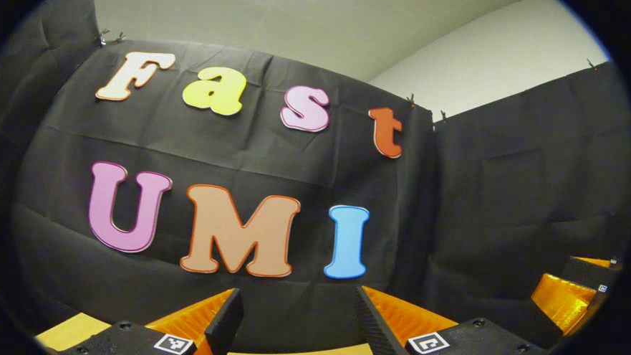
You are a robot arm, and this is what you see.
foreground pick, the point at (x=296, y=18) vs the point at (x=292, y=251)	The point at (x=292, y=251)
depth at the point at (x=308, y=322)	0.576 m
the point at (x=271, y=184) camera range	0.671 m
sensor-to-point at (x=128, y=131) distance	0.542 m
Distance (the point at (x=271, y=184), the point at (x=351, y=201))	0.271 m
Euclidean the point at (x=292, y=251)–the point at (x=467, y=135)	0.834 m
